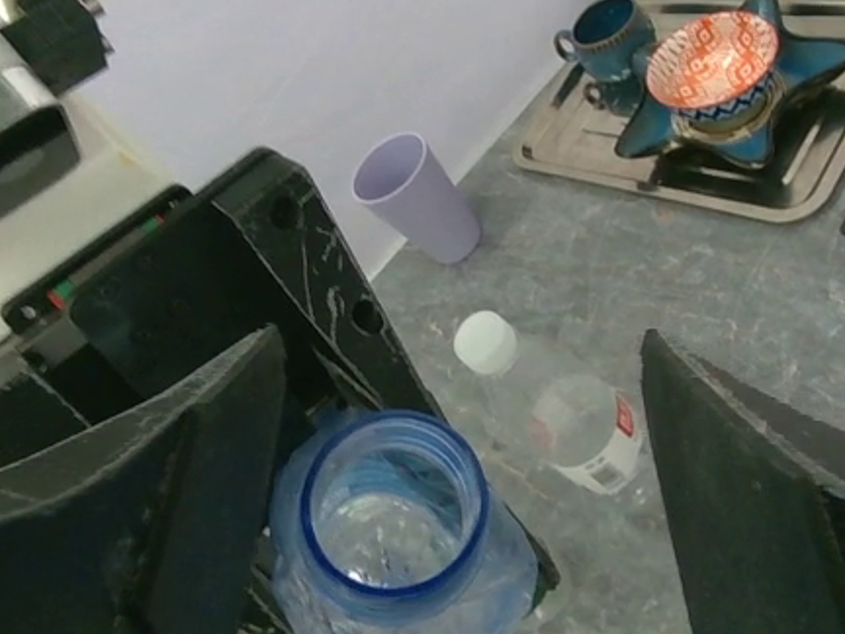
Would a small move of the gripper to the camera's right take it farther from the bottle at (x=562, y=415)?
no
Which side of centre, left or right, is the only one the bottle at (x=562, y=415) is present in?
right
